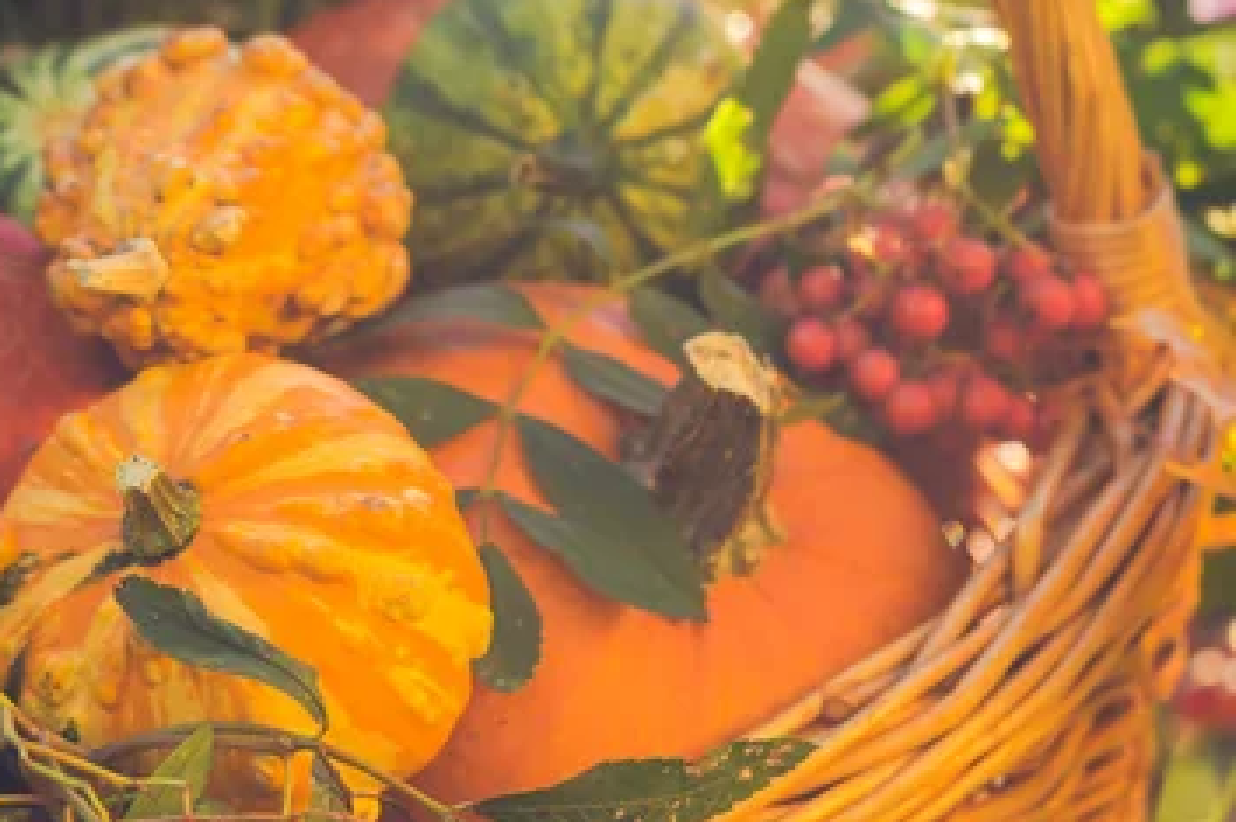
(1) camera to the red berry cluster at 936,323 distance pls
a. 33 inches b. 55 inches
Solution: a
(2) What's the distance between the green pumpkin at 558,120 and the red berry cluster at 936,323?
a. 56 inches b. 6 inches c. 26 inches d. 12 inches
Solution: b
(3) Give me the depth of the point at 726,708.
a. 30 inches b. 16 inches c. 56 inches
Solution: a
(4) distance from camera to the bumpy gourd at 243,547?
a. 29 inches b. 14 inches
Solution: a
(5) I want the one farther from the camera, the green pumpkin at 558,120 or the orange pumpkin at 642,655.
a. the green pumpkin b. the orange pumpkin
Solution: a
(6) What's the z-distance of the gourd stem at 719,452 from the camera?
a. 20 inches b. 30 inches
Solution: b
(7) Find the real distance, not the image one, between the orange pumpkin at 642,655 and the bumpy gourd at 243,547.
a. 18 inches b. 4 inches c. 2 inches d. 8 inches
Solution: b
